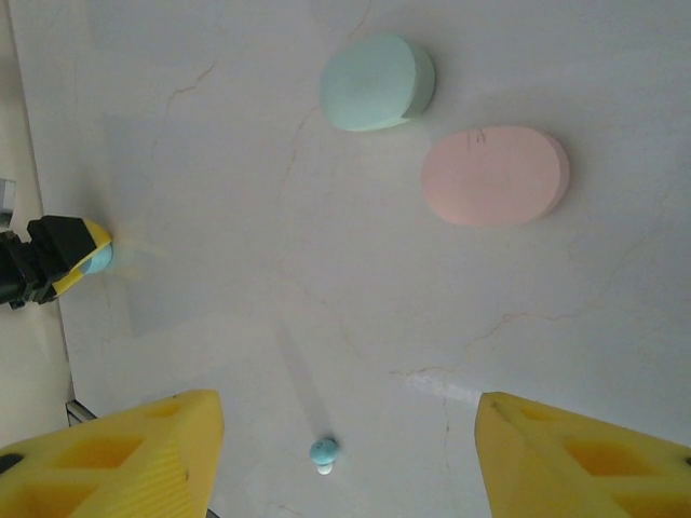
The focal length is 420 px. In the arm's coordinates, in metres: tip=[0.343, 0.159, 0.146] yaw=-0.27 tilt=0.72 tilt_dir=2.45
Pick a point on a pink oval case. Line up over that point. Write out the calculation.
Pink oval case: at (495, 176)
Spot straight below the gripper: (528, 291)
Gap right in the picture ≈ -0.010 m
Gap up in the picture ≈ 0.051 m
Picture right, in the arm's axes = (cos(yaw), sin(yaw)) = (cos(-0.27), sin(-0.27)) = (0.964, -0.267)
Picture up, in the arm's axes = (-sin(yaw), cos(yaw)) = (0.267, 0.964)
Move = gap right · picture right + gap up · picture up = -0.010 · (0.964, -0.267) + 0.051 · (0.267, 0.964) = (0.004, 0.052) m
Target = tip + move = (0.343, 0.159) + (0.004, 0.052) = (0.347, 0.211) m
Distance to move = √(0.004² + 0.052²) = 0.052 m
Lined up before the move (within 0.02 m)? 0.052 ≥ 0.02, so no
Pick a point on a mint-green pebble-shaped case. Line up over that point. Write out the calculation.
Mint-green pebble-shaped case: at (375, 82)
Spot straight below the gripper: (528, 291)
Gap right in the picture ≈ -0.069 m
Gap up in the picture ≈ 0.094 m
Picture right, in the arm's axes = (cos(yaw), sin(yaw)) = (cos(-0.27), sin(-0.27)) = (0.964, -0.267)
Picture up, in the arm's axes = (-sin(yaw), cos(yaw)) = (0.267, 0.964)
Move = gap right · picture right + gap up · picture up = -0.069 · (0.964, -0.267) + 0.094 · (0.267, 0.964) = (-0.041, 0.109) m
Target = tip + move = (0.343, 0.159) + (-0.041, 0.109) = (0.302, 0.268) m
Distance to move = √((-0.041)² + 0.109²) = 0.116 m
Lined up before the move (within 0.02 m)? 0.116 ≥ 0.02, so no
